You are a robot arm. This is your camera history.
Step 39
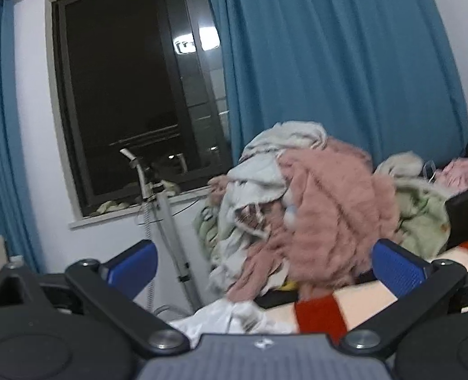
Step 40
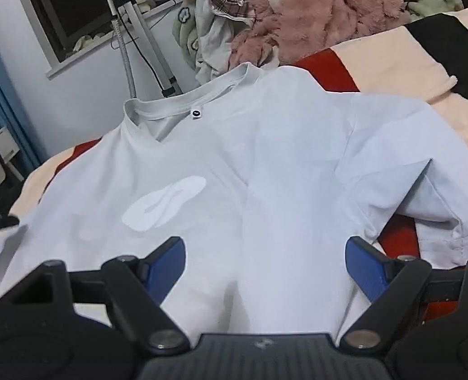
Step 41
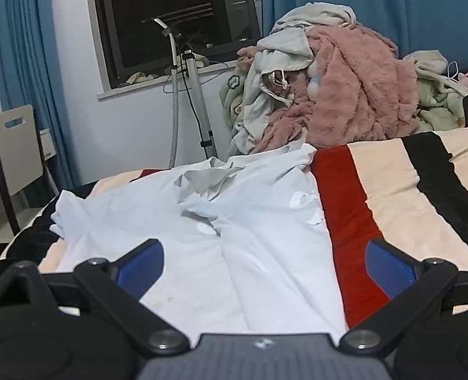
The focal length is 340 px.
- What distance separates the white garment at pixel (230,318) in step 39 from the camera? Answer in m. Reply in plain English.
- Around 0.53 metres.
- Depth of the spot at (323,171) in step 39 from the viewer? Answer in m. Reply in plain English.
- It's about 1.19 metres away.
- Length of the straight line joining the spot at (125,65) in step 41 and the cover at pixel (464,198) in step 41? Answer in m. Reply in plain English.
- 1.91 metres
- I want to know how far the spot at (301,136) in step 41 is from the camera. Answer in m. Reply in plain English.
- 1.25 metres, roughly.
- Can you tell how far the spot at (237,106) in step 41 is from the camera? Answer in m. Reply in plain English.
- About 1.51 metres from the camera.
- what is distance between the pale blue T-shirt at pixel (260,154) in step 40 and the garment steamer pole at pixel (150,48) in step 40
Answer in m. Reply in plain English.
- Best guess: 1.09 metres.
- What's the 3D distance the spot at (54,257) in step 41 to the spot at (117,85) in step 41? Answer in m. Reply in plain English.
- roughly 1.60 metres
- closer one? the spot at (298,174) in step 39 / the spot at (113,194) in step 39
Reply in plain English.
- The closer one is the spot at (298,174) in step 39.
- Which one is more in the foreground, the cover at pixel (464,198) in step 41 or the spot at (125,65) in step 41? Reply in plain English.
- The cover at pixel (464,198) in step 41 is closer.
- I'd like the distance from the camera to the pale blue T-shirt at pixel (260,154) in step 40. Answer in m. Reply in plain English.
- About 0.32 metres from the camera.
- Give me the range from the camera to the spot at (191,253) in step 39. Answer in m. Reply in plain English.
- I'd say 1.65 metres.
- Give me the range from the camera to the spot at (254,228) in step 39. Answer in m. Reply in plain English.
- It's roughly 1.25 metres from the lens.
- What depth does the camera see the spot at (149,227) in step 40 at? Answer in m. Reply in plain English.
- Looks like 0.31 metres.
